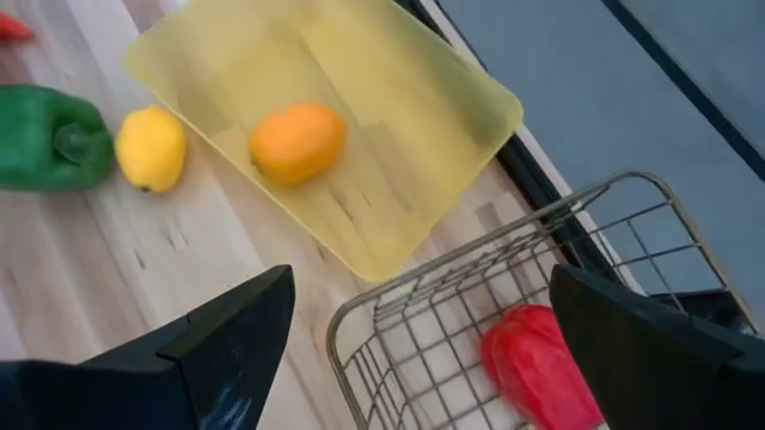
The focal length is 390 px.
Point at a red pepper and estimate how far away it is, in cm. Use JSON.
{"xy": [532, 370], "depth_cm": 24.7}
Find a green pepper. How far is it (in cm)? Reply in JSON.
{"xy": [56, 143], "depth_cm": 26.7}
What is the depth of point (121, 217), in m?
0.313
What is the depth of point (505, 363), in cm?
25.9
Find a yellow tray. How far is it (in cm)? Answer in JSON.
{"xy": [240, 57], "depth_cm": 36.3}
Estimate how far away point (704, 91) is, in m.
1.500
